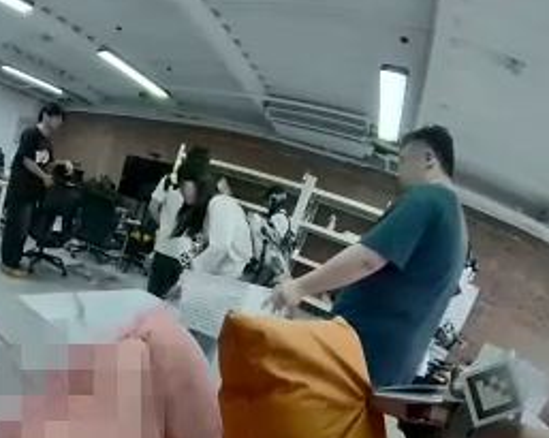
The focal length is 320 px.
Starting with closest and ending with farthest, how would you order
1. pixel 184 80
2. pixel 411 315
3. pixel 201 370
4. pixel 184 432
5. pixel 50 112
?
pixel 184 432 → pixel 201 370 → pixel 411 315 → pixel 50 112 → pixel 184 80

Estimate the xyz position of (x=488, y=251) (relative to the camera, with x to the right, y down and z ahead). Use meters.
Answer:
(2.828, 0.274, 4.120)

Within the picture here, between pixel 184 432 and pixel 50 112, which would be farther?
pixel 50 112

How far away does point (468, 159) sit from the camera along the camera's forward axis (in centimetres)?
387.3

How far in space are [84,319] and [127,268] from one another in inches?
124.17

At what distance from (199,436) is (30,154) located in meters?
3.036

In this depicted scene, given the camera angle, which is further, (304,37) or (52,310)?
(304,37)

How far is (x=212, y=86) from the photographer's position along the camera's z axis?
4.649 m

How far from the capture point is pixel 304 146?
4.835m

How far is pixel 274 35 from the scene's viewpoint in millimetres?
3059

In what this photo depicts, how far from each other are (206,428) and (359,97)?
376.5 cm

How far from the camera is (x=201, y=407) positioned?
50.2cm

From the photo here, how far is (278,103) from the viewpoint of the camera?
4305 millimetres

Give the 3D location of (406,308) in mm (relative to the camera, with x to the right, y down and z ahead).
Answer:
(465, 286, 1086)

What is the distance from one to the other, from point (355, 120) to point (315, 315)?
2469mm

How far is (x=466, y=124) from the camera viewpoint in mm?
3249

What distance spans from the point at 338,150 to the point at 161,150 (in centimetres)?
279.4

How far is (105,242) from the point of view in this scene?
10.710 ft

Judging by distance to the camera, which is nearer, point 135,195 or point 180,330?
point 180,330

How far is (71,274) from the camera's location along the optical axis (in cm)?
305.2

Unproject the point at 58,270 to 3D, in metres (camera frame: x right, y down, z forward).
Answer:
(-2.367, 0.457, 3.041)

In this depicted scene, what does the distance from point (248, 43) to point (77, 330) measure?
3189 mm

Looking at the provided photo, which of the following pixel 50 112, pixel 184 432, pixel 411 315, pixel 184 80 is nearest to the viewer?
pixel 184 432
